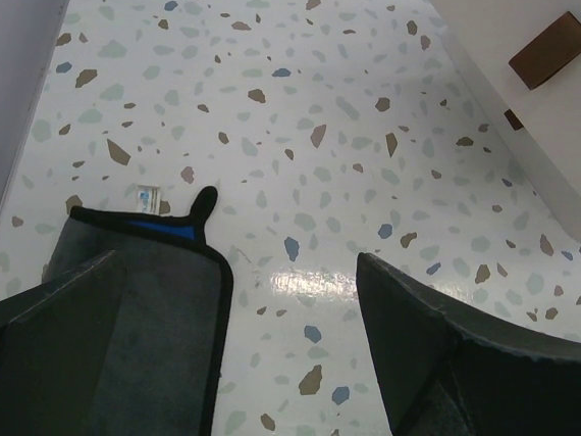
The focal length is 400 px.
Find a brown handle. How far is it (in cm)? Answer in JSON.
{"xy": [548, 48], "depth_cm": 20.1}
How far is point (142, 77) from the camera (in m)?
0.40
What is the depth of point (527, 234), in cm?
37.7
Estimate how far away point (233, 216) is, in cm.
36.0
